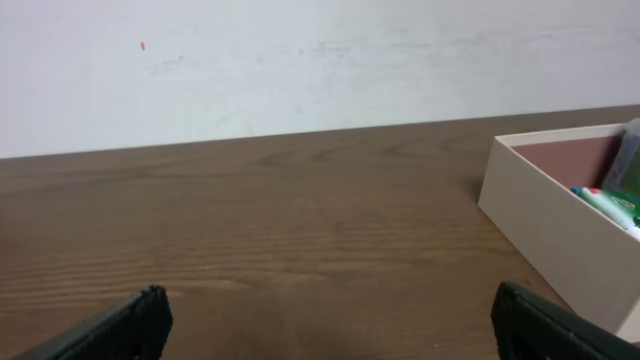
How far apart are the point at (x=572, y=54) and the white wall at (x=299, y=54) in real space, point to point? Use a full sentence.
The direct distance between the point at (x=572, y=54) and the white wall at (x=299, y=54) works out to 48.2 cm.
How far is the point at (x=122, y=176) from me, looking through this camera? Answer in a sentence.
The camera's distance to the point at (x=122, y=176) comes out to 50.6 cm.
Please estimate how far the point at (x=546, y=245) lies from the point at (x=294, y=266). Use a full sentence.
A string stretched from the point at (x=546, y=245) to the point at (x=294, y=266) would measure 23.3 cm.
Camera distance of the point at (x=227, y=26)? Use a full sentence.
In this image, the depth of the point at (x=227, y=26) is roughly 50.2 cm.
From where this photo was taken, how far away is the point at (x=572, y=54)? Use a full sentence.
Looking through the camera, the point at (x=572, y=54) is about 58.9 cm away.
